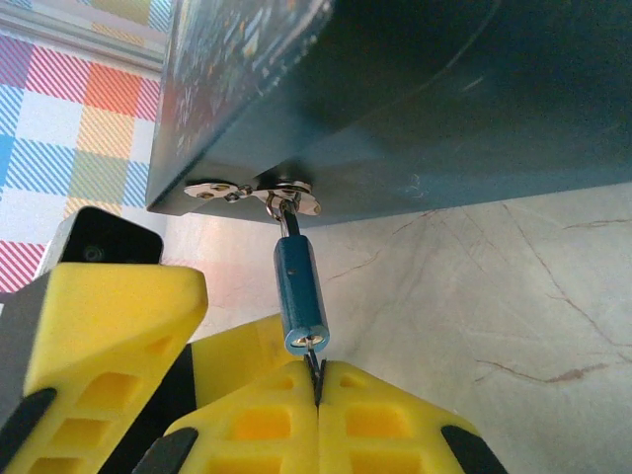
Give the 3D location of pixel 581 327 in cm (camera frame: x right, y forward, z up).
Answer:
(5.6, 7.9, -1.8)

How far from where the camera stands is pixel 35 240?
24.94 inches

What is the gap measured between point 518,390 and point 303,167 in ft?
0.235

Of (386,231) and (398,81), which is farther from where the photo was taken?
(386,231)

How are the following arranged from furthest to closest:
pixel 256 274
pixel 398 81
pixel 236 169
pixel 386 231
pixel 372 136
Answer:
pixel 256 274 → pixel 386 231 → pixel 236 169 → pixel 372 136 → pixel 398 81

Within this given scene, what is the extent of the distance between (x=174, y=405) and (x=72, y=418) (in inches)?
2.58

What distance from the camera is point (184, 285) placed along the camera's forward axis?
0.308 feet

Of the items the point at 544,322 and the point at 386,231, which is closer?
the point at 544,322

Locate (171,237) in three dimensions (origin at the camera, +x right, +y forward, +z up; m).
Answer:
(-0.221, 0.611, 0.001)

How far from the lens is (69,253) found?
0.540ft

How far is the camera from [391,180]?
3.62 inches

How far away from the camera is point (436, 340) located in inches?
4.43

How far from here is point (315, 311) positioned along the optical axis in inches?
3.65

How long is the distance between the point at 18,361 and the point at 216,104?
71 millimetres

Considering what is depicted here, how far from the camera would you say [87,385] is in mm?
83

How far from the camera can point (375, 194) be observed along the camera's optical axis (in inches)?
4.22

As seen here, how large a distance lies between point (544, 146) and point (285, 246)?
60 mm
